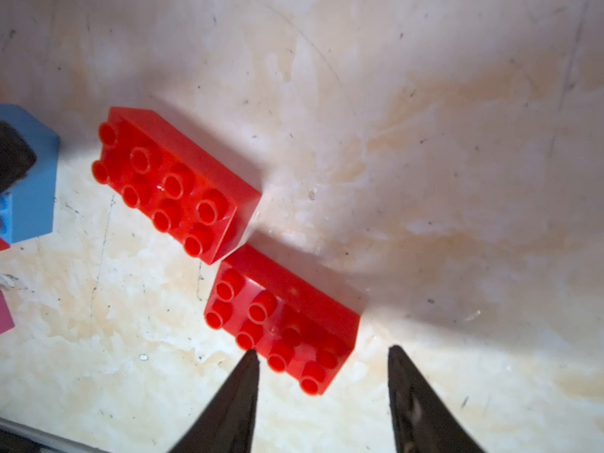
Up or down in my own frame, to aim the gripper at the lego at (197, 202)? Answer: Up.
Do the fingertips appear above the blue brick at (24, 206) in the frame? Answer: Nope.
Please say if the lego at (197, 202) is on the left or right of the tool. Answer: Left.
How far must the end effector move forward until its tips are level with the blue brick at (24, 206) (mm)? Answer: About 66mm.
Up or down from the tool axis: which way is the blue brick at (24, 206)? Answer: Up.
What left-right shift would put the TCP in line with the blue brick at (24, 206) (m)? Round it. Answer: Left 0.16m.
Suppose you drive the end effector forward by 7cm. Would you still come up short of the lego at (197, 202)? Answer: Nope.
